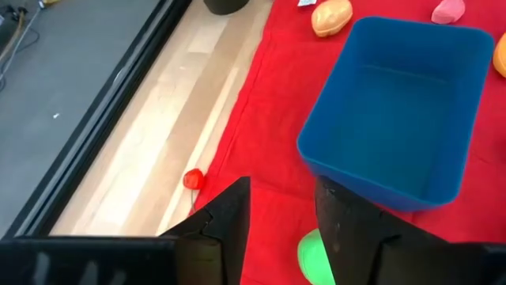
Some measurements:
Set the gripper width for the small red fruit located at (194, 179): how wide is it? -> 0.9 inches
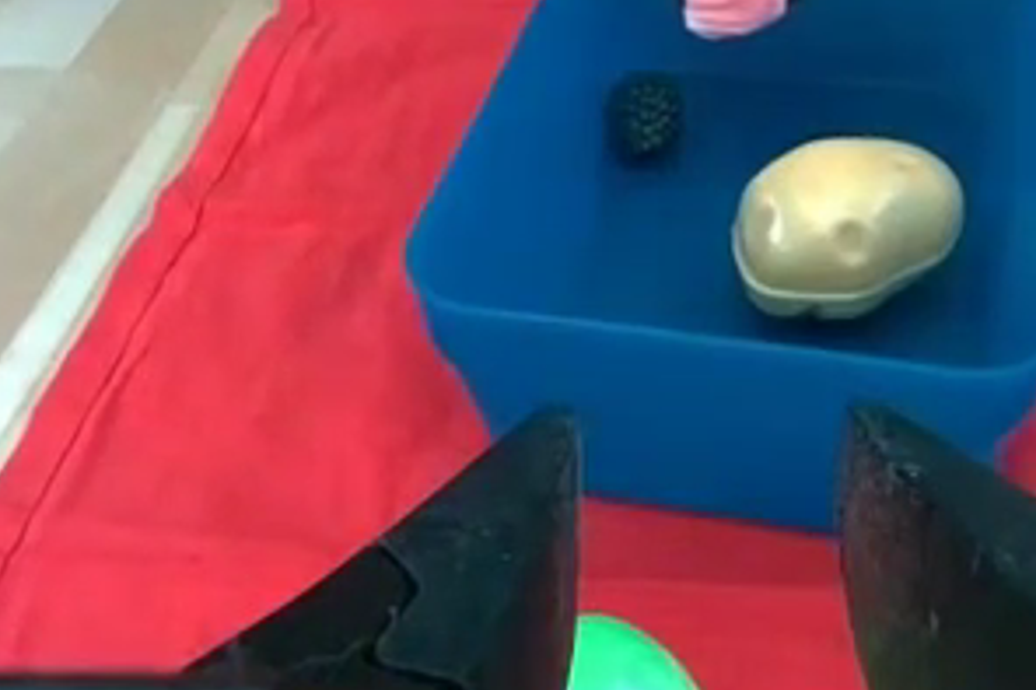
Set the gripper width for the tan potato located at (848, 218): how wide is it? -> 2.1 inches
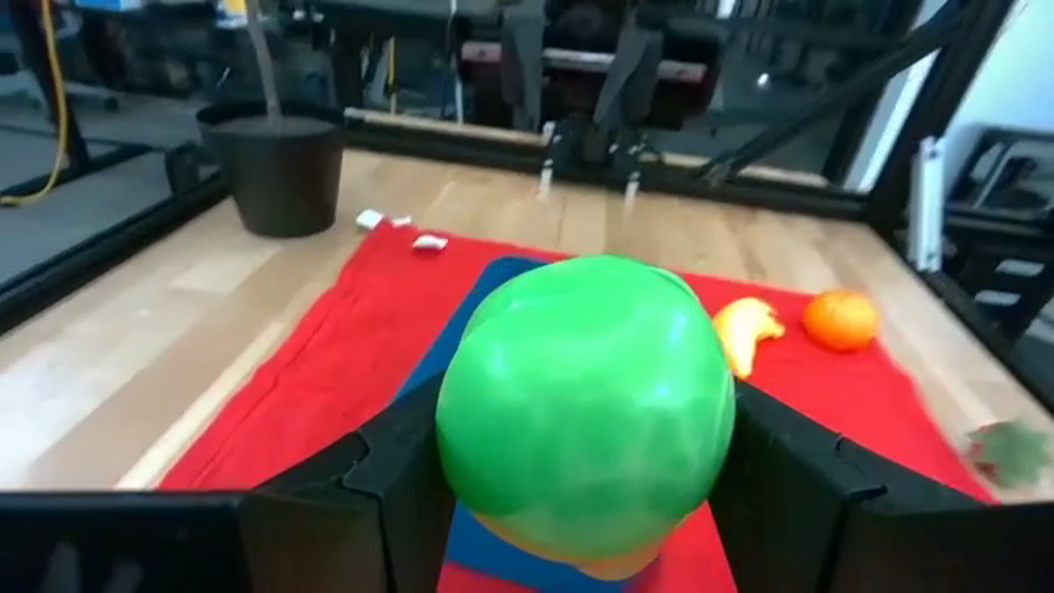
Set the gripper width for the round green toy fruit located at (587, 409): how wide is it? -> 1.7 inches
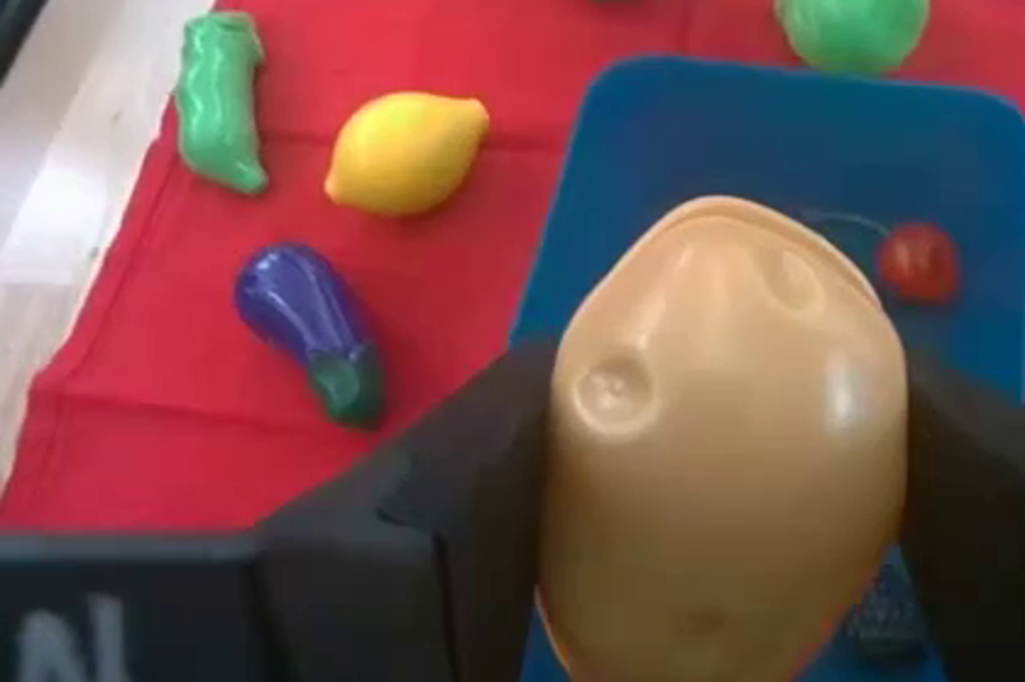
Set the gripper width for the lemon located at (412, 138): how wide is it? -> 1.8 inches
